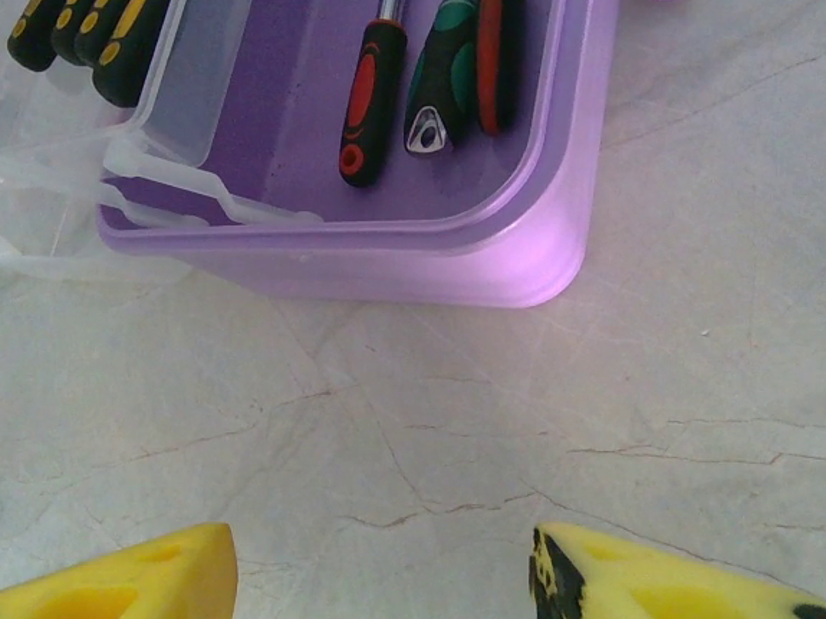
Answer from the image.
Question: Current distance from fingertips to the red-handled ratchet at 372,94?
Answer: 0.18 meters.

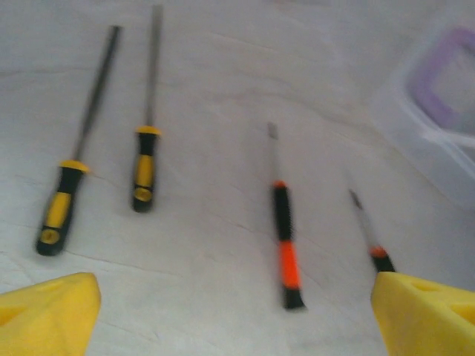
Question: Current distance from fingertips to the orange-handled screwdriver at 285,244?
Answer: 0.13 meters.

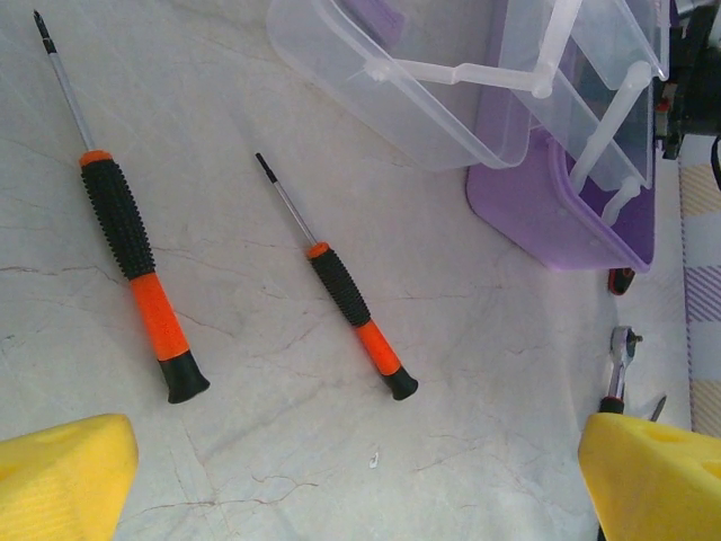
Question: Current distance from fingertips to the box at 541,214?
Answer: 0.23 meters.

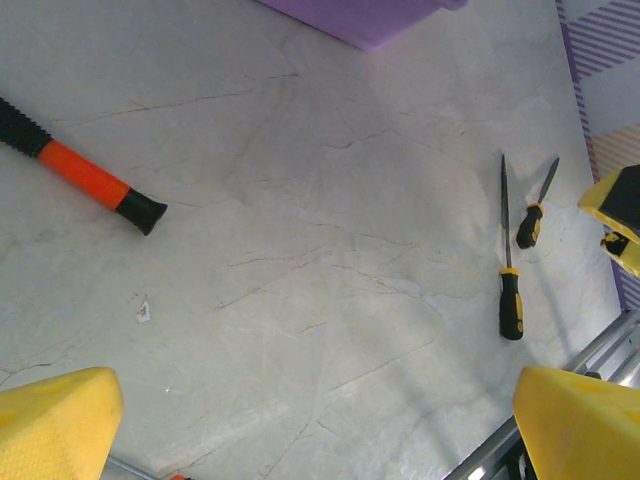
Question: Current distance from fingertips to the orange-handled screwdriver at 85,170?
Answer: 0.12 meters.

